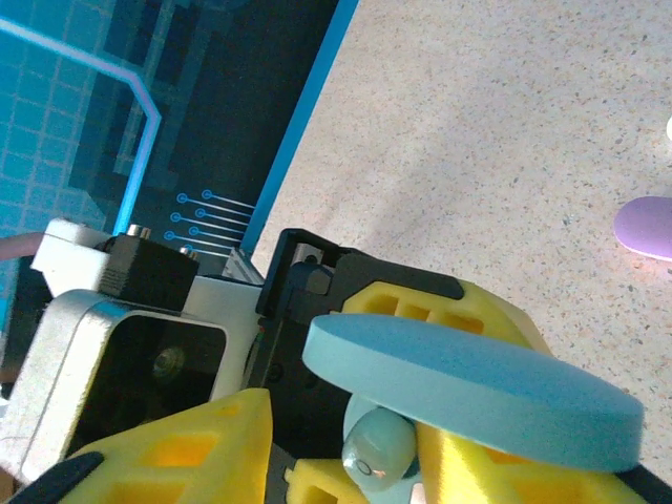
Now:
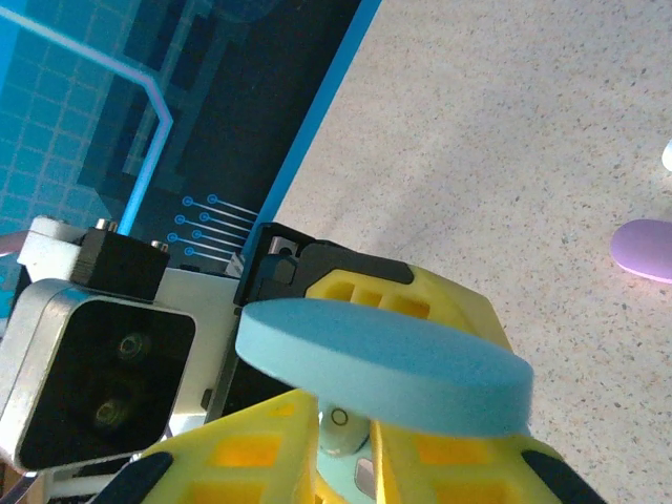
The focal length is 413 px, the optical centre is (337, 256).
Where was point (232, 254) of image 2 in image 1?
[231, 249]
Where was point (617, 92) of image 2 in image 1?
[617, 63]
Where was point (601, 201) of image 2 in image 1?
[603, 178]
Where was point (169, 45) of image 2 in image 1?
[151, 39]
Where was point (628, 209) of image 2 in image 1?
[632, 186]
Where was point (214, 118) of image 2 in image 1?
[203, 111]
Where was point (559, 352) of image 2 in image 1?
[564, 337]
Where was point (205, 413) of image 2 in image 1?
hidden
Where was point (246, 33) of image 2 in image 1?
[229, 21]
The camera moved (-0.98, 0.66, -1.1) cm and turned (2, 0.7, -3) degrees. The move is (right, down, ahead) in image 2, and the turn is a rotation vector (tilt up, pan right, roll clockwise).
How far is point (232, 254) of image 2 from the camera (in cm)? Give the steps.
In image 1: (231, 249)
Lens distortion: small
With the camera's turn undone = (231, 249) rotated by (-2, -0.7, 3) degrees = (226, 258)
Shift in x = 226 − 232 = -6 px, too small to triangulate
Estimated depth ≈ 81.7 cm
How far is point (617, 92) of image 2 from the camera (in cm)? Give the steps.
In image 1: (617, 63)
Lens distortion: small
With the camera's turn undone = (617, 63) rotated by (-2, -0.7, 3) degrees = (615, 96)
Shift in y = 96 − 92 = 4 px, too small to triangulate
Estimated depth ≈ 35.5 cm
